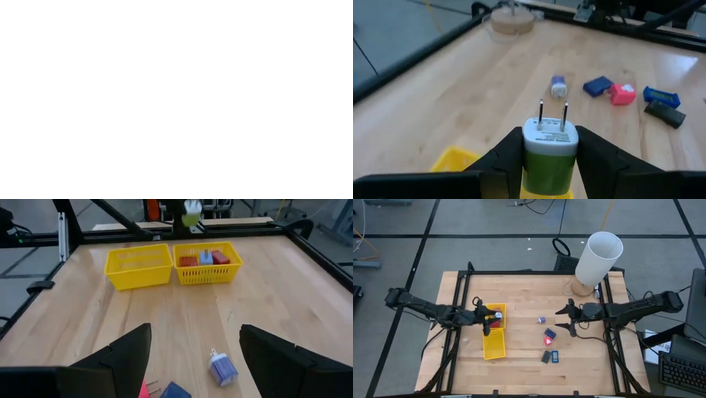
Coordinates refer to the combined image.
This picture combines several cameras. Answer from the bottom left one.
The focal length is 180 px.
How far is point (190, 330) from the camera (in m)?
0.33
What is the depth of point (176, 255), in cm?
47.1
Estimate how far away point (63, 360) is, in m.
0.29
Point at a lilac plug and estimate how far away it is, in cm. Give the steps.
Pixel: (223, 367)
Edges: (210, 372), (230, 361)
Size in pixels = sqrt((230 - 210)**2 + (372 - 361)**2) = 23 px
Physical size ~ 3.2 cm
Distance = focal length * physical size / size in pixels = 180 * 3.2 / 23 = 25.0 cm
